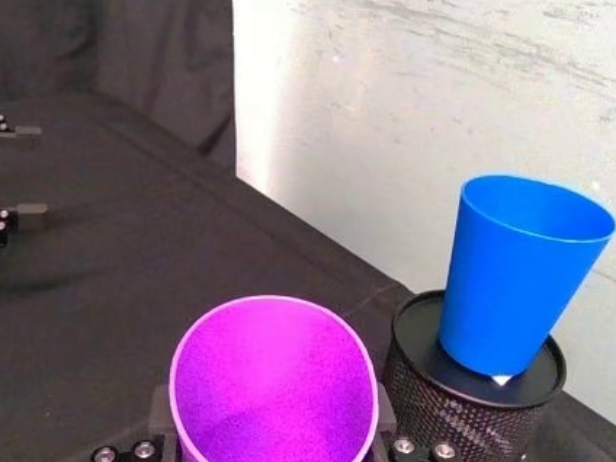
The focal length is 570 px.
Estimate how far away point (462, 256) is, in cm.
25.8
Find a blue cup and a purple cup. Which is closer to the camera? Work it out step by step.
Blue cup: pixel (529, 236), depth: about 22.8 cm
Purple cup: pixel (275, 408), depth: about 17.7 cm
Comparison: 17.7 < 22.8
Closer: purple cup
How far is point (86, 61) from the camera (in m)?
0.878
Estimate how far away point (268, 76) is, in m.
1.020
